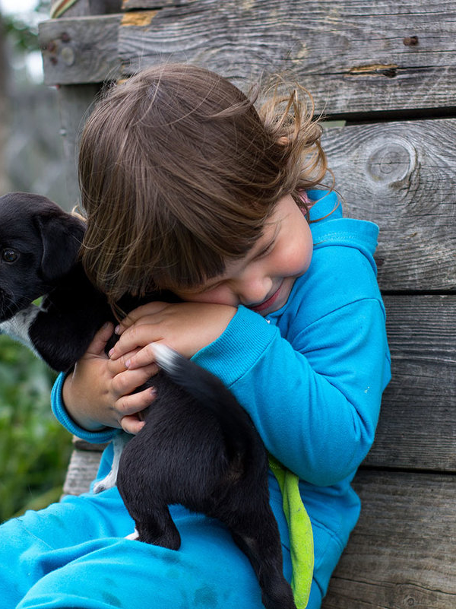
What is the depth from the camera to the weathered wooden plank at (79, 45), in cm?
111.7
